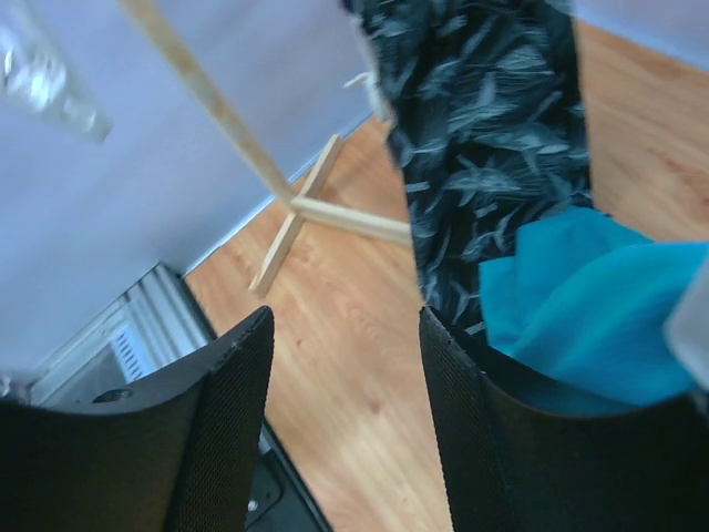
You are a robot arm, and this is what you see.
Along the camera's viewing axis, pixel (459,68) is three hundred forty-six millimetres out.
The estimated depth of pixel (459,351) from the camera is one hundred one millimetres.
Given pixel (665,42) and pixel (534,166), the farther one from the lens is pixel (665,42).
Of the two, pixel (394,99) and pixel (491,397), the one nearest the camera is pixel (491,397).
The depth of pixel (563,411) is sixty-four millimetres.
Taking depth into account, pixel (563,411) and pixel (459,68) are three hundred forty-one millimetres apart.
